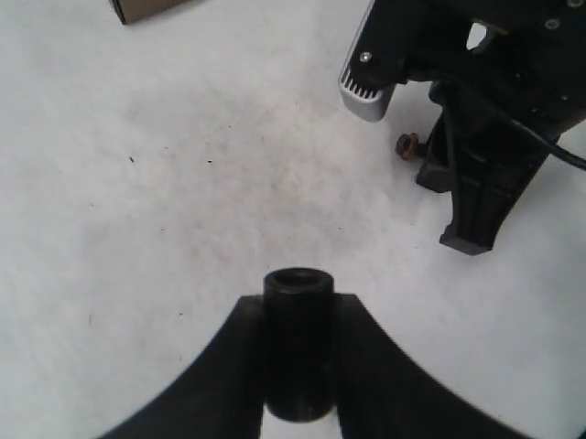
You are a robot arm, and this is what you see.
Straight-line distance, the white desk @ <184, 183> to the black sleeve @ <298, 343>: 21.5 cm.
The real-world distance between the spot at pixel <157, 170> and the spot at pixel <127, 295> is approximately 8.2 cm.
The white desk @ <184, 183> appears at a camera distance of 30.1 cm.
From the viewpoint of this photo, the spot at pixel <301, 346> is 10.4 cm away.
